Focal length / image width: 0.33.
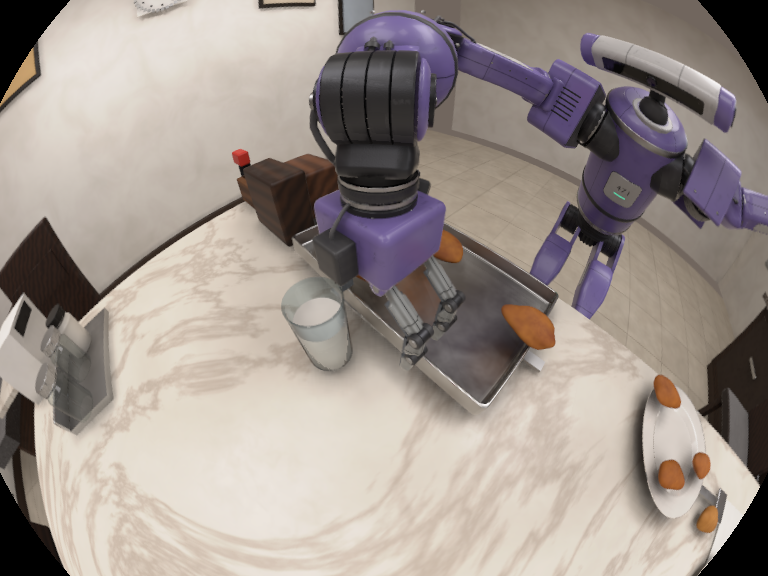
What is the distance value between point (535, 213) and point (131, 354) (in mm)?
2816

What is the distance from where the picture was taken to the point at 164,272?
0.500 meters

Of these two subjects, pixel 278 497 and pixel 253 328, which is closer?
pixel 278 497

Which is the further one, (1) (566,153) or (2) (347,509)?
(1) (566,153)

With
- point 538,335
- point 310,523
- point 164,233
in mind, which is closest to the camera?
point 310,523

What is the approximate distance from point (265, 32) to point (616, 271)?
3.708m

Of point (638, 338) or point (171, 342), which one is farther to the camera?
point (638, 338)

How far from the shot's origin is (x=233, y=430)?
11.09 inches

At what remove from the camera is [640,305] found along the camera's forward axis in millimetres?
1348

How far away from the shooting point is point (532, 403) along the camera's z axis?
1.009ft

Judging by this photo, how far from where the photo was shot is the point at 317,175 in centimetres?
50.6

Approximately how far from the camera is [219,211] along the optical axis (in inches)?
78.08

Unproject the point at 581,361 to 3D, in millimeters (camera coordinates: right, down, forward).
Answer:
(345, 129, 343)

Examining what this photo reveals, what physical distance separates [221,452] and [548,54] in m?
4.900

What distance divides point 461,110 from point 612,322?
431.6cm

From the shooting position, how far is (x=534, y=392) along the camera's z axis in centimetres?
31.9

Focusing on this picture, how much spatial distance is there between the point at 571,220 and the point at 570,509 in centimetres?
86.9

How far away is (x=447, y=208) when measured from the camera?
82.43 inches

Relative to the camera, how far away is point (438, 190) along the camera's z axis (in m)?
2.323

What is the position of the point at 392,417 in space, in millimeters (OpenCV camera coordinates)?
(11, 170, 308)

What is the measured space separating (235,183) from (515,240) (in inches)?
99.01

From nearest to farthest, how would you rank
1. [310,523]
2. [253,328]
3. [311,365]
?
[310,523]
[311,365]
[253,328]

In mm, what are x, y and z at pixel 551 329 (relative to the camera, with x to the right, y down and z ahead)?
(238, 59, 308)
